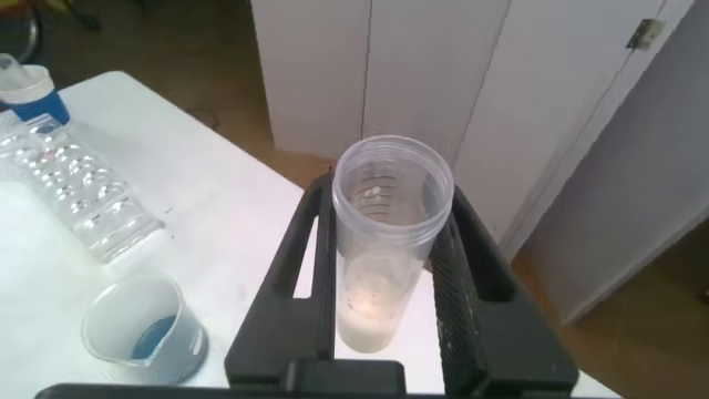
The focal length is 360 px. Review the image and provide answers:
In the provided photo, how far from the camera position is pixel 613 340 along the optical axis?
1095mm

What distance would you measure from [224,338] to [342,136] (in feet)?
3.941

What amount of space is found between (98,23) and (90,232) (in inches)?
108.11

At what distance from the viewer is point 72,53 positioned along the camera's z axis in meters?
2.254

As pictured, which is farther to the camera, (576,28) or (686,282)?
(686,282)

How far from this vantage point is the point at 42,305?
0.408m

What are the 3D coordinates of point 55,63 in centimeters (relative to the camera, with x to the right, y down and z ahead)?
(-181.2, -85.6, 217.8)

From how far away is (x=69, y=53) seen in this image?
2253 millimetres

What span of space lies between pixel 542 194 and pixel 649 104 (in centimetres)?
29.6

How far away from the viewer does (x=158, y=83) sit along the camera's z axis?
2.052 meters

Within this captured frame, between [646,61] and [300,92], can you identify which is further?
[300,92]

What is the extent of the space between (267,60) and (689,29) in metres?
1.158

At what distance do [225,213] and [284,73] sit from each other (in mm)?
975

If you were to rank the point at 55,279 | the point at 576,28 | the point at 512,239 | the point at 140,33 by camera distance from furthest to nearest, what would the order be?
1. the point at 140,33
2. the point at 512,239
3. the point at 576,28
4. the point at 55,279

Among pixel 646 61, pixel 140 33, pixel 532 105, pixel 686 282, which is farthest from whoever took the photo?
pixel 140 33

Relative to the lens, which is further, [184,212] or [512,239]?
[512,239]

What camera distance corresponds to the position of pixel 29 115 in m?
0.564

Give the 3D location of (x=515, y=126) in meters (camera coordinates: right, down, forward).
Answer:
(0.398, -0.186, 0.870)

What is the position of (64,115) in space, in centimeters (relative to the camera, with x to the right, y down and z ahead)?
(-48.6, -14.9, 60.3)

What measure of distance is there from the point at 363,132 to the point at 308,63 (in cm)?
33.6

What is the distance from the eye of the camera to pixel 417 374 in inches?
14.55

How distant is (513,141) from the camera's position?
0.877 meters

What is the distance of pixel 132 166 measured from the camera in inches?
21.75
